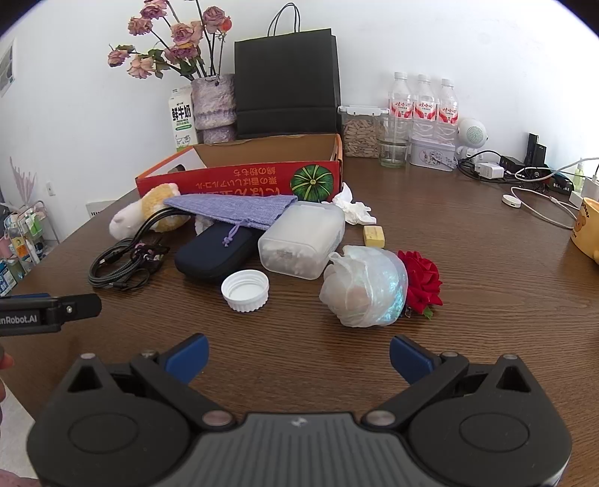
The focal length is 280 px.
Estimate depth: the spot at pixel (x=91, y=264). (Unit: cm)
28.6 cm.

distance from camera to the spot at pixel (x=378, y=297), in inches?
7.0 in.

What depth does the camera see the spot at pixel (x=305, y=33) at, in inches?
18.0 in.

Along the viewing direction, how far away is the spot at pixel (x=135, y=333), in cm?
21.4 cm.

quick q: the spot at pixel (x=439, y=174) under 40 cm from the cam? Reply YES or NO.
NO.

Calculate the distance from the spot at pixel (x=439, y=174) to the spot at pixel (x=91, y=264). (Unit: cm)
64.4 cm.

